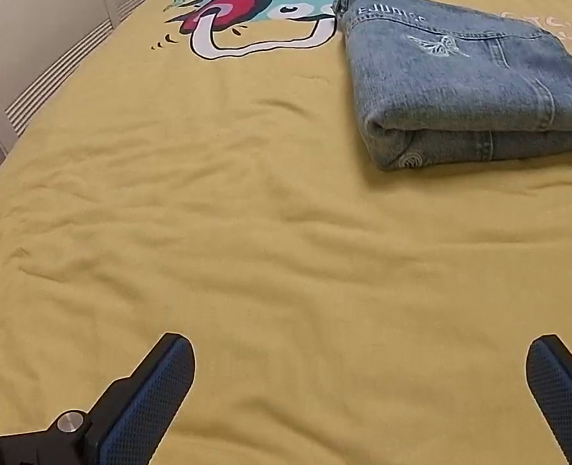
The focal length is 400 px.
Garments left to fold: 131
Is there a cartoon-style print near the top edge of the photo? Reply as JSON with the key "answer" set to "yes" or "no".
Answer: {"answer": "yes"}
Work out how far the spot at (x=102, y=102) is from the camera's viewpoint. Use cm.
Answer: 54.3 cm
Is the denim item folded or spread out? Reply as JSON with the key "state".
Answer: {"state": "folded"}
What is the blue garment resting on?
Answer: A yellow bedspread
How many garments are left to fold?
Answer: 131 garments
